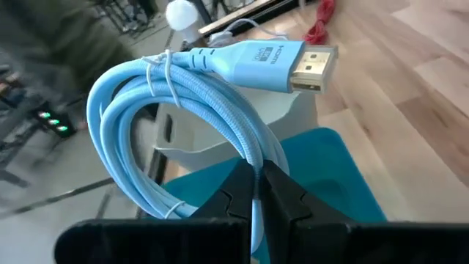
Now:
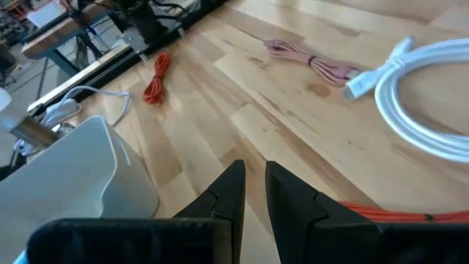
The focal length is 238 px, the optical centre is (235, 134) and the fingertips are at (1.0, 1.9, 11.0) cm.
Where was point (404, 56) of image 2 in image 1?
out of view
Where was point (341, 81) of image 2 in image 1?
out of view
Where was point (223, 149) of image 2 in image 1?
[401, 97]
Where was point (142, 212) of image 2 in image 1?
[306, 130]
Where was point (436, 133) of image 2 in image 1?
out of view
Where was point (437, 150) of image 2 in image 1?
out of view
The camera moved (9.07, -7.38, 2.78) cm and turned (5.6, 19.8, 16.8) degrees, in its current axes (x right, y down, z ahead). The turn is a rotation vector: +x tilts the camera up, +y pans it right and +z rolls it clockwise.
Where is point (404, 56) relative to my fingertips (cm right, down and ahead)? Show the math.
Same point in image 1: out of view, so can't triangulate
Estimated depth ~ 25.3 cm
Right of the camera ~ 18.2 cm
Down from the camera ~ -8.4 cm
From the fingertips = (right, down, depth) - fingertips = (18.2, -8.4, 25.3) - (1.0, 1.9, 11.0) = (17.2, -10.3, 14.3) cm
Between the fingers? no
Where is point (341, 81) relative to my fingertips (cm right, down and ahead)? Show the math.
Same point in image 1: out of view, so can't triangulate
Estimated depth ~ 28.6 cm
Right of the camera = (x - centre x) * depth / focal length = (341 - 235) * 28.6 / 238 = 12.7 cm
Down from the camera = (y - centre y) * depth / focal length = (81 - 134) * 28.6 / 238 = -6.4 cm
From the fingertips = (right, down, depth) - fingertips = (12.7, -6.4, 28.6) - (1.0, 1.9, 11.0) = (11.7, -8.3, 17.6) cm
Between the fingers? no
